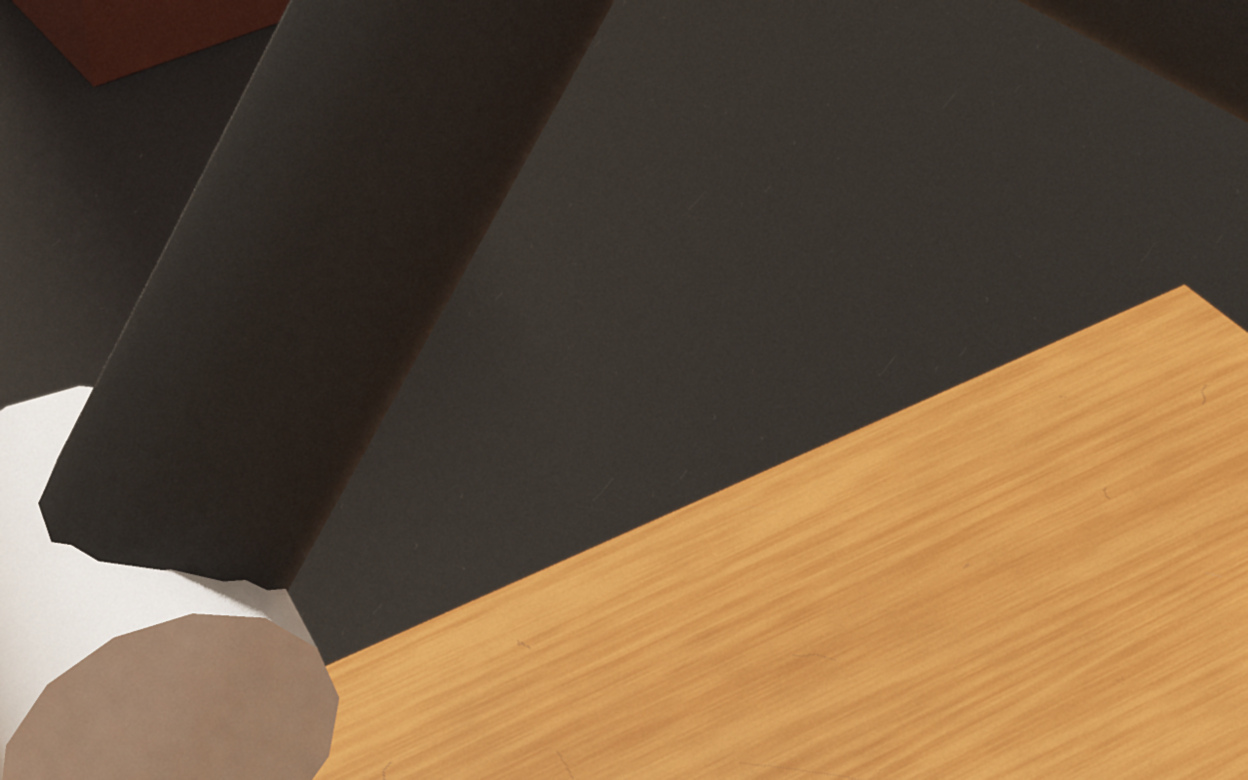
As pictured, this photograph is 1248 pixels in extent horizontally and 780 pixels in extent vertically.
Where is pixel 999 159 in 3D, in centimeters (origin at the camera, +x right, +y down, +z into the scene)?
(28.1, -17.2, 244.1)

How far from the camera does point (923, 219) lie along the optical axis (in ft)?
7.818

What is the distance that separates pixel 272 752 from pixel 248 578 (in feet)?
0.114

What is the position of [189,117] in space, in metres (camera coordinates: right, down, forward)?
(-0.331, -0.208, 2.494)

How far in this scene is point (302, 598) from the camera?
6.811 ft

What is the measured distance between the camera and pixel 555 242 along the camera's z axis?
2.366 m

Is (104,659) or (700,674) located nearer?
(104,659)

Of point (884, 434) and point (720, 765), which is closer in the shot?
point (720, 765)

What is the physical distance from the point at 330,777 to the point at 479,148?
0.234 meters

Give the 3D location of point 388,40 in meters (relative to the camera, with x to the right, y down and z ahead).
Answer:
(-0.039, -0.057, 0.536)

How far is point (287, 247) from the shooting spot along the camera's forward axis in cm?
55.1

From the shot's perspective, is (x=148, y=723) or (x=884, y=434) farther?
(x=884, y=434)

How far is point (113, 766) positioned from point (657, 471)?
1.591 metres

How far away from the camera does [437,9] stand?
532mm

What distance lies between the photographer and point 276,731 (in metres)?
0.593

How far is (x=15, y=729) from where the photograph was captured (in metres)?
0.567

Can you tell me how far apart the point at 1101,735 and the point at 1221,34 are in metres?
0.294

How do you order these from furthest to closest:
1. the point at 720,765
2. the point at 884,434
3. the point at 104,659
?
the point at 884,434 > the point at 720,765 > the point at 104,659

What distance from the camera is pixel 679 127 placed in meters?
2.478

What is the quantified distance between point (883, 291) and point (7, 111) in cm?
69.6

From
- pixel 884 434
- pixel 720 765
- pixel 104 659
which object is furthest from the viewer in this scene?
pixel 884 434

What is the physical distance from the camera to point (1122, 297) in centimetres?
230.9

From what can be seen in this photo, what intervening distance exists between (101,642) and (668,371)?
1.691 meters
